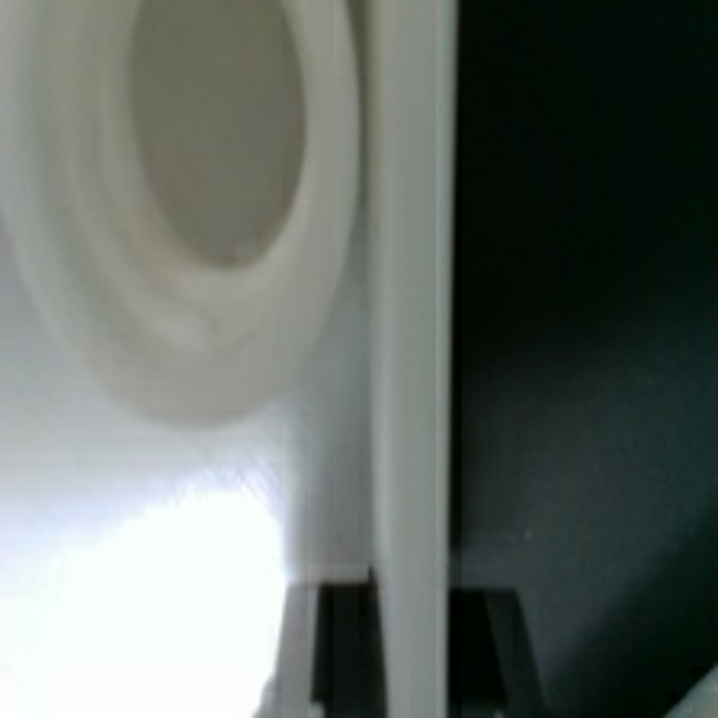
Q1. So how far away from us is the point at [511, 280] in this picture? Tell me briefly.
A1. The point at [511, 280] sits about 4.1 inches away.

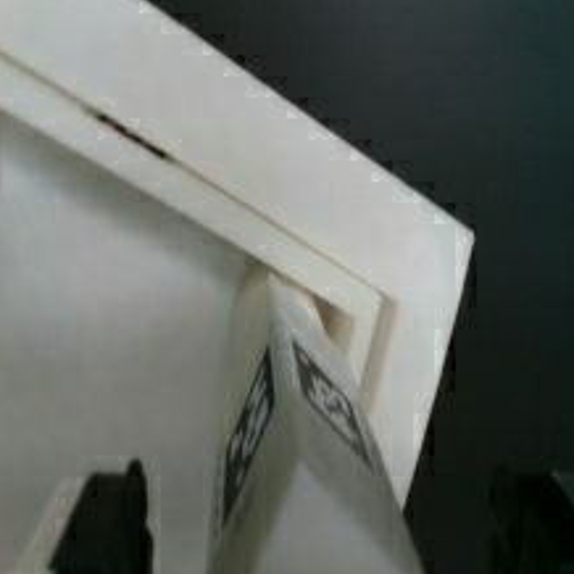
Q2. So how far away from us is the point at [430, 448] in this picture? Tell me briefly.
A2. The point at [430, 448] sits about 7.0 inches away.

